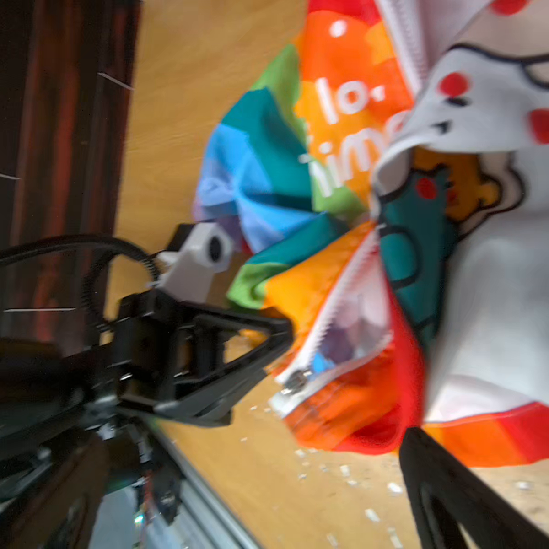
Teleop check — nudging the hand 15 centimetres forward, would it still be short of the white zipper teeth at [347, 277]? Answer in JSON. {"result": false}
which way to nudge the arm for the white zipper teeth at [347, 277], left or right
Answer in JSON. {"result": "right"}
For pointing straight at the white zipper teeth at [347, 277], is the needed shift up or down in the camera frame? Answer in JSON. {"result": "up"}
